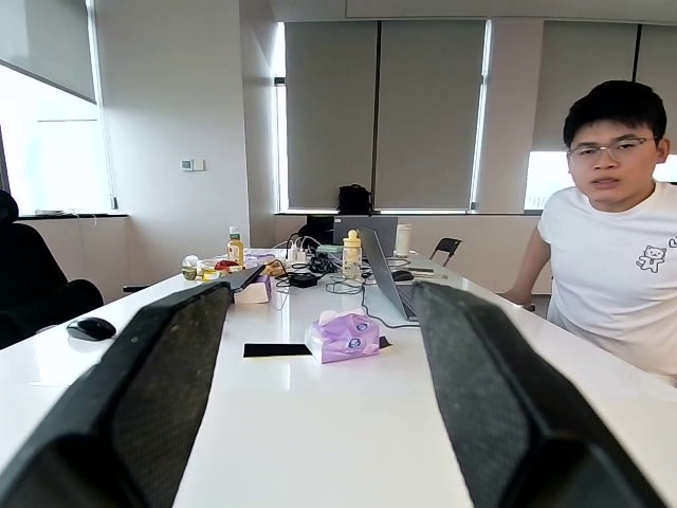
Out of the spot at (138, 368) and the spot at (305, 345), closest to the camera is the spot at (138, 368).
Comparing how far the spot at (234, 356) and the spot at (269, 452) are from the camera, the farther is the spot at (234, 356).
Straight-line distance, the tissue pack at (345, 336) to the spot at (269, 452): 25 centimetres.
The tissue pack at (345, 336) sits 57 centimetres from the camera.
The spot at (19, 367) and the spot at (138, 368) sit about 70 centimetres from each other.
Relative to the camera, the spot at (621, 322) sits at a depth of 81 centimetres.
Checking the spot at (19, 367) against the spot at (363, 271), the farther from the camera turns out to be the spot at (363, 271).
